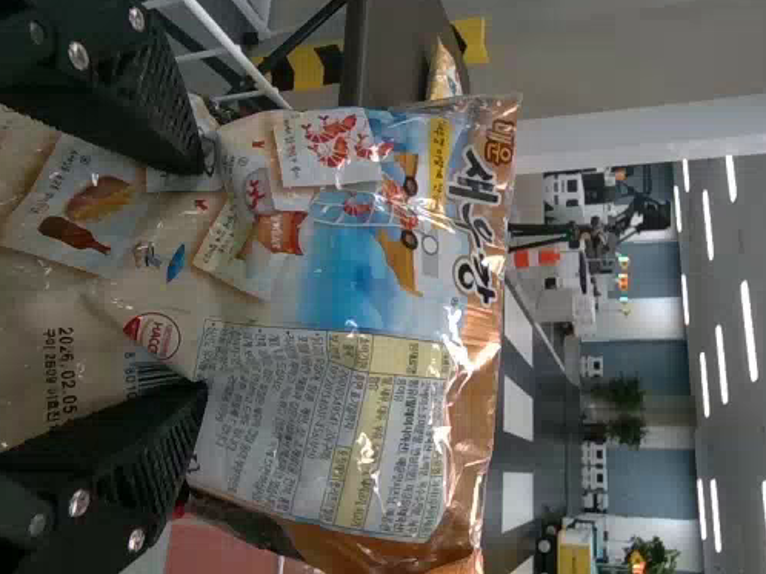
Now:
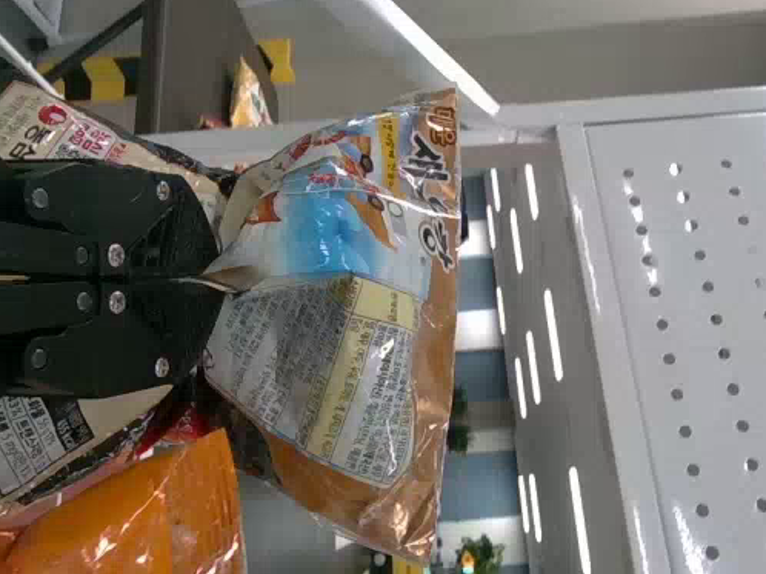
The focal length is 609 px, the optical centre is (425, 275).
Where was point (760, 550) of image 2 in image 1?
out of view
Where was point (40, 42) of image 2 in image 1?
[252, 36]
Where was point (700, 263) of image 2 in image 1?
out of view
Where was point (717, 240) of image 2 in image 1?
out of view
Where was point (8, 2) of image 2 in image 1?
[227, 1]
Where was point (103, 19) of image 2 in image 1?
[306, 10]
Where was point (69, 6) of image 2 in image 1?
[277, 0]
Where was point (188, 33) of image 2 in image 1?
[390, 16]
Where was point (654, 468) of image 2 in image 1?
out of view
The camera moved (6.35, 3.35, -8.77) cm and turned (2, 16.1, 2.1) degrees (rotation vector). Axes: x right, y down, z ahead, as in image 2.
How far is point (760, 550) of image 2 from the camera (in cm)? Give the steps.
Match in image 1: out of view, so can't triangulate
Depth by eye ~ 24.1 cm
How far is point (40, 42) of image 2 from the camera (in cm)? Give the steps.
Match in image 1: (252, 36)
Lens distortion: small
Without the rotation = (252, 36) rotated by (-2, -16.1, -2.1) degrees = (39, 41)
Shift in x = 39 - 40 = -1 px, too small to triangulate
Depth by eye ~ 183.8 cm
